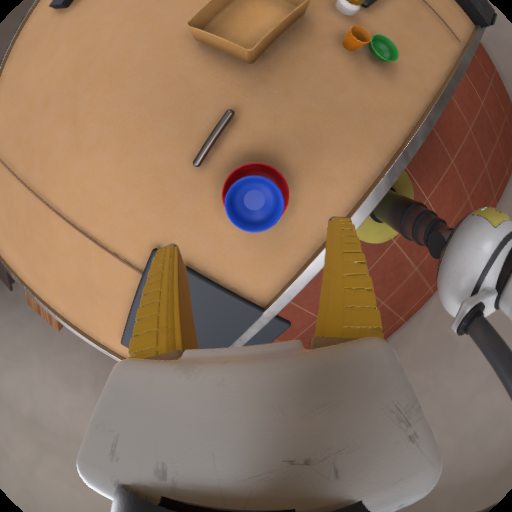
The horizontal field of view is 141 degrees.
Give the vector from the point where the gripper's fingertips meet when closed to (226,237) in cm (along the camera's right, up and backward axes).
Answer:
(-5.6, 2.8, -24.1)

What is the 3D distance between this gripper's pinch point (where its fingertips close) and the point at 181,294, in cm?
7.7

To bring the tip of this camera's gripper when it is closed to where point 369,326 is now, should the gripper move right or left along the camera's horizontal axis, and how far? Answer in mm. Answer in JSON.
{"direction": "right", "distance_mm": 40}

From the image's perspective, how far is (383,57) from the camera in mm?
202

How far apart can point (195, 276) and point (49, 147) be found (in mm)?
519

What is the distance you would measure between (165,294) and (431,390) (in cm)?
212.7

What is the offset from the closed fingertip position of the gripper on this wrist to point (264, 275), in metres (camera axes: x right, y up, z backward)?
(0.021, -0.051, -0.284)

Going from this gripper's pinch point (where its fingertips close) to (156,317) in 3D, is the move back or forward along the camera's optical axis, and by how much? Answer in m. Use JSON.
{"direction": "back", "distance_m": 0.086}

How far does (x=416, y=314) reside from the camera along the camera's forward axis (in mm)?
1626

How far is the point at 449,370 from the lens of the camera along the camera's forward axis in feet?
3.312

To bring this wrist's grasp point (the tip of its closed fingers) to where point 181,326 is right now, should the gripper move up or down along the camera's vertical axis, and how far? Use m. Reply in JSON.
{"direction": "down", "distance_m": 0.039}

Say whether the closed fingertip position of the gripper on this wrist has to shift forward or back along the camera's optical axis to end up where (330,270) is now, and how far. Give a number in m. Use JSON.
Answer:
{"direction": "back", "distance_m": 0.073}

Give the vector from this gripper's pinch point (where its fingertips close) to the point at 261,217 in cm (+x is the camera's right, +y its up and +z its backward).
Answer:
(1.1, 5.3, -16.1)

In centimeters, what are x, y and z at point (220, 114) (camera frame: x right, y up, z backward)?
(-6.1, 24.4, -29.9)

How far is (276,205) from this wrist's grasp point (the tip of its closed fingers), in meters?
0.163

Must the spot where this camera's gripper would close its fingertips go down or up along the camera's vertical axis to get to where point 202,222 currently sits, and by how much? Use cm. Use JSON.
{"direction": "up", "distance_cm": 5.6}

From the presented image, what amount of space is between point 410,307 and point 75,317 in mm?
2431

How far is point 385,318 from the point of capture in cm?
164.4

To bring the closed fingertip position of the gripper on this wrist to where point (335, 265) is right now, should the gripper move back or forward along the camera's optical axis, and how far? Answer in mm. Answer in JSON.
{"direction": "back", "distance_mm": 73}

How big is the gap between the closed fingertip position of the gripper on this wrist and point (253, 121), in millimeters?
262
